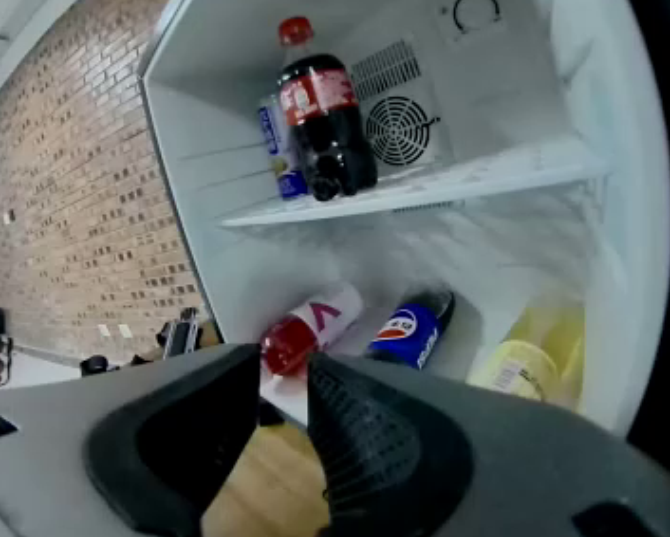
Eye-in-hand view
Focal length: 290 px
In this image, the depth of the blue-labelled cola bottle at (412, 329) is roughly 314 millimeters.
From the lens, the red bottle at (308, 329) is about 365 millimeters away.
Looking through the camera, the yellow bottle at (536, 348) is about 217 millimeters away.
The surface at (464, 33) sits 224 millimeters from the camera.
